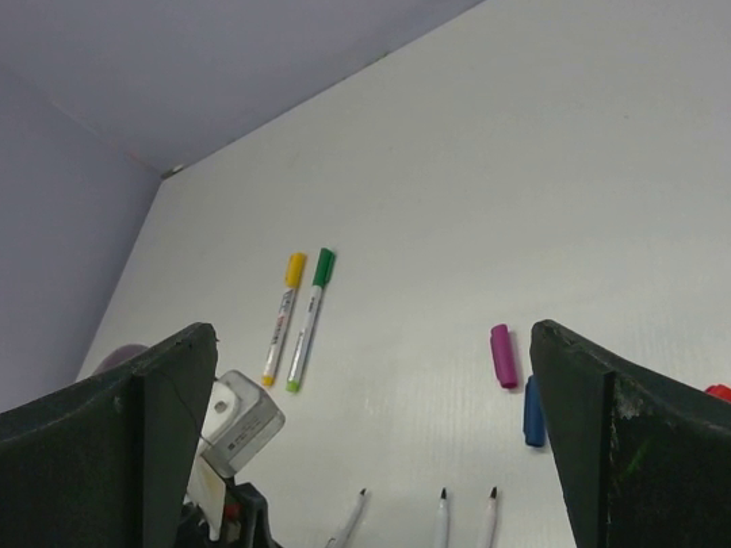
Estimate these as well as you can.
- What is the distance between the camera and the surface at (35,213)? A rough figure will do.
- 81 cm
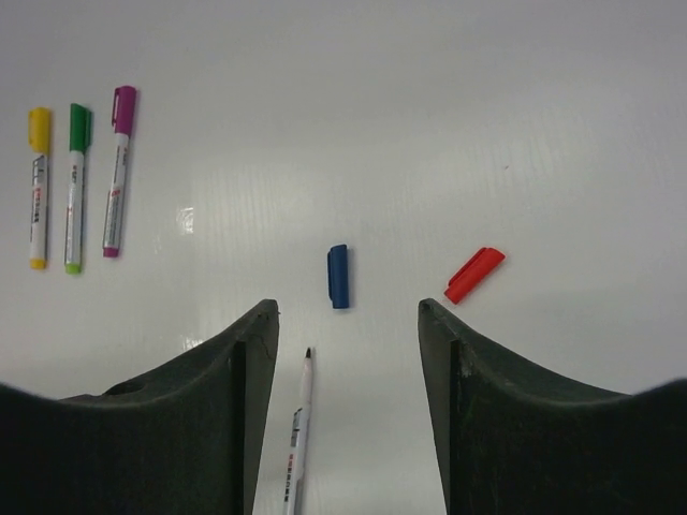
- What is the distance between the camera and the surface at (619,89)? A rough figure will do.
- 25 cm
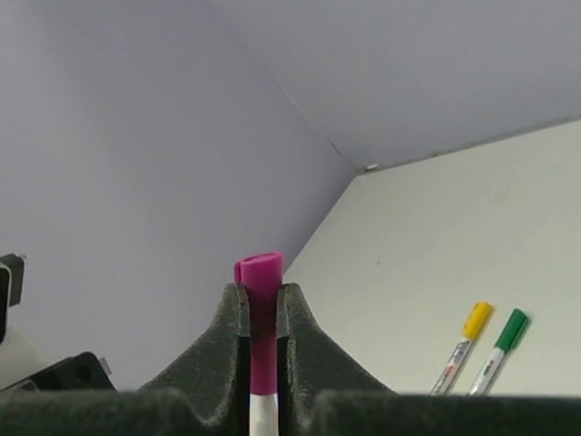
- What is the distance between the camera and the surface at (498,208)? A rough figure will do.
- 62 cm
